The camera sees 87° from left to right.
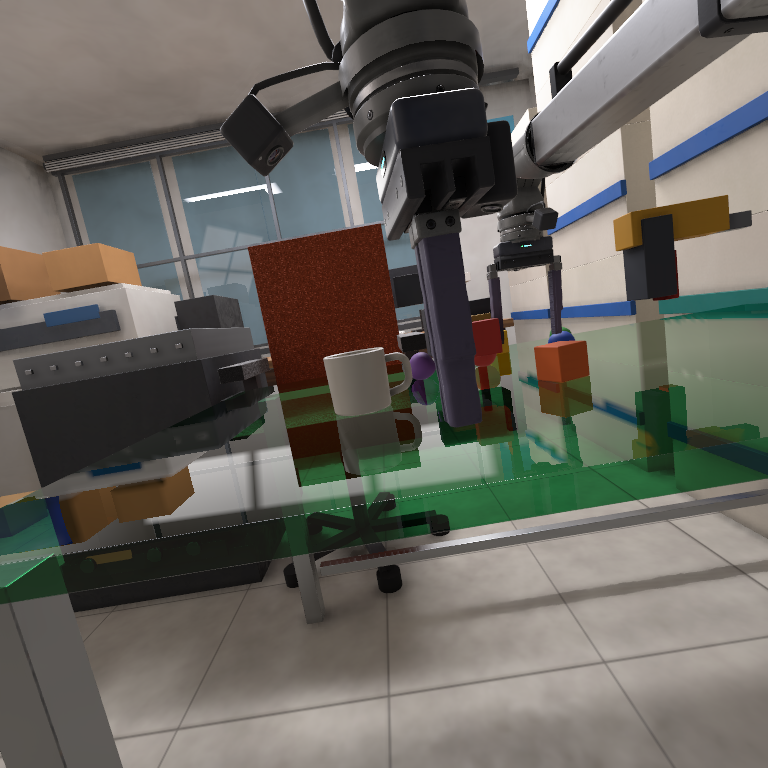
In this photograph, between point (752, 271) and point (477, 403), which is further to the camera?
point (752, 271)

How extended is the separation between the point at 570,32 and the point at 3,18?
10.538 feet

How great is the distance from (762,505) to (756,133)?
105.6cm

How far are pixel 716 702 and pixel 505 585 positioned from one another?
51.7 cm

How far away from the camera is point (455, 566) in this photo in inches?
53.35

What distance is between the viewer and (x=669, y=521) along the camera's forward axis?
1.397m

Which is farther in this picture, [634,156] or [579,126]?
[634,156]

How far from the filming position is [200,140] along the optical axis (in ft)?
12.594

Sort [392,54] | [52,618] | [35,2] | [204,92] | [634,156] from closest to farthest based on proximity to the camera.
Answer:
1. [392,54]
2. [52,618]
3. [634,156]
4. [35,2]
5. [204,92]

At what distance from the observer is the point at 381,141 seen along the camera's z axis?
7.51 inches

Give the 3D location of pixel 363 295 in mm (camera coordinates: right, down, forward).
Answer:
(-85, -366, 1655)

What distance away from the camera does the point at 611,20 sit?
0.384 m

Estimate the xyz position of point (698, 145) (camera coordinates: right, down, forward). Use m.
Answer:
(0.949, -0.720, 1.209)

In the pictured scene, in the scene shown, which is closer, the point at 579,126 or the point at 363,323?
the point at 579,126

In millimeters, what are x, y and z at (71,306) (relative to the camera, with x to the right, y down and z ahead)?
(-2077, -515, 2662)

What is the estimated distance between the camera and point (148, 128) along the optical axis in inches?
147.43

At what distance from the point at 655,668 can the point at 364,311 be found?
139.0 centimetres

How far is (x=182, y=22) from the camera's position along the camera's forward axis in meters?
2.634

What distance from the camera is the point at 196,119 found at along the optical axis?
12.254 ft

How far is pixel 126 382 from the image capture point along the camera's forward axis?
4.593 ft

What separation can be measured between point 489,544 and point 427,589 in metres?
0.262

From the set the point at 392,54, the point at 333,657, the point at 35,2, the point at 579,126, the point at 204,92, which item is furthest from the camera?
the point at 204,92

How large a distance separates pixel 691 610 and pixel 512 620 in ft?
1.450
